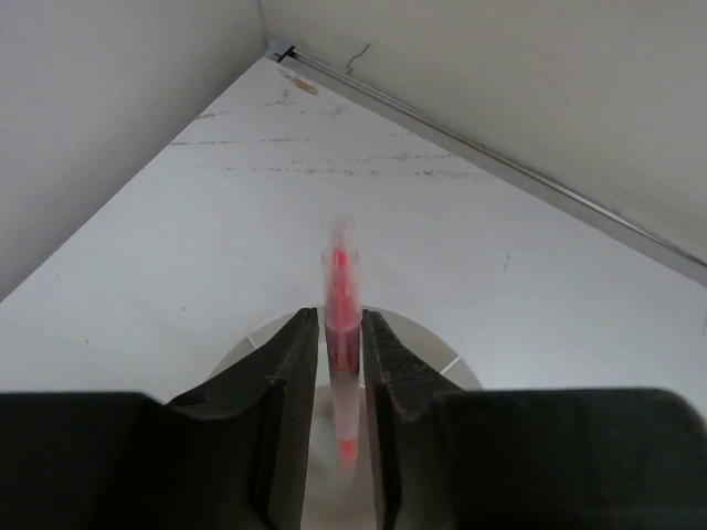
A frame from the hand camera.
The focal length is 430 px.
Tell me whether the spot at pixel (621, 94) is closer to the camera than the spot at pixel (92, 102). Reply YES or NO. YES
Tell me whether the spot at pixel (162, 113) is closer to the camera than the spot at pixel (215, 359). Reply YES or NO. NO
Tell me whether the spot at pixel (624, 320) is closer to the camera than the spot at pixel (447, 155). Reply YES or NO. YES
depth of the spot at pixel (644, 320) 0.315 metres
